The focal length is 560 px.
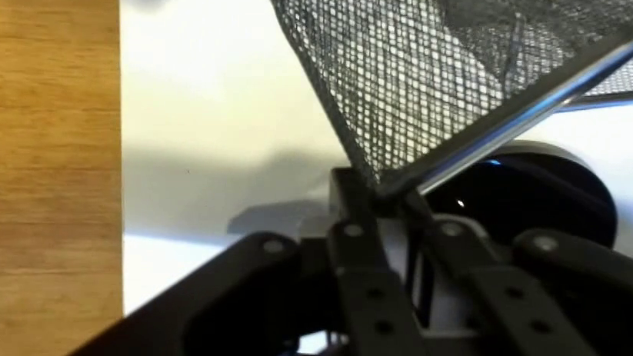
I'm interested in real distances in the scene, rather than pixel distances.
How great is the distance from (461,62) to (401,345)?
8.9cm

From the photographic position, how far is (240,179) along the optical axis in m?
0.396

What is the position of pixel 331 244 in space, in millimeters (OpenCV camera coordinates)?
(3, 14, 124)

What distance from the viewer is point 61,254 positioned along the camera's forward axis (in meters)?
1.287

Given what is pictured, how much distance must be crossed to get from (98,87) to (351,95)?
108.3cm

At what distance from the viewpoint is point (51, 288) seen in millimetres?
1325

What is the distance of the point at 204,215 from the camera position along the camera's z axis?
40.6 centimetres

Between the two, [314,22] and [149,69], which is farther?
[149,69]

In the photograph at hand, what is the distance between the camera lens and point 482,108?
0.480 feet

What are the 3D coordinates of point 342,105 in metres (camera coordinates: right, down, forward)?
(0.007, -0.021, 0.160)

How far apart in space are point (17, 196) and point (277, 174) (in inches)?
39.90

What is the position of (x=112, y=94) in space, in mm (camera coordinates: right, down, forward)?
(-427, -174, 1140)

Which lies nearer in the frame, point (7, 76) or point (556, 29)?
point (556, 29)

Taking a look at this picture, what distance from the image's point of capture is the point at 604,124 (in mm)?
443

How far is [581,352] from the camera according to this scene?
0.280 ft

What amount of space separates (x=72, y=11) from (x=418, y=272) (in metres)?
1.089

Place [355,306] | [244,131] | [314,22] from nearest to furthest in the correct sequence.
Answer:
[355,306] → [314,22] → [244,131]

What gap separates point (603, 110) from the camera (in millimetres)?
436

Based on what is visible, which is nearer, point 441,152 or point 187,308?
point 187,308

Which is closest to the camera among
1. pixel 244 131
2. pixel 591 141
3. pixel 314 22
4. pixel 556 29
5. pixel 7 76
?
pixel 556 29

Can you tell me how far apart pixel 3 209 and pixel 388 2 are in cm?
126.3

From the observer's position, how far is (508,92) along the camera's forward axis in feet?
0.476

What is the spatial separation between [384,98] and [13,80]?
112.7 cm
